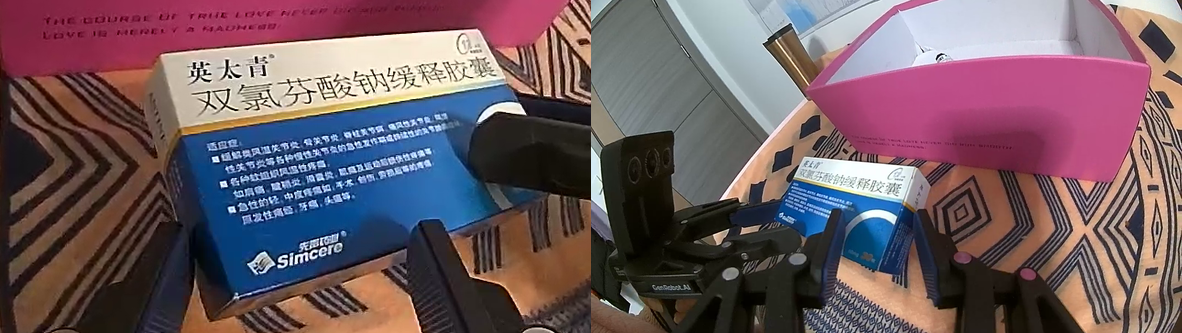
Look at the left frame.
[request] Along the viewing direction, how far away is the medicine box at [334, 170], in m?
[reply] 0.130
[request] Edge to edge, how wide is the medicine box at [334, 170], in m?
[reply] 0.060
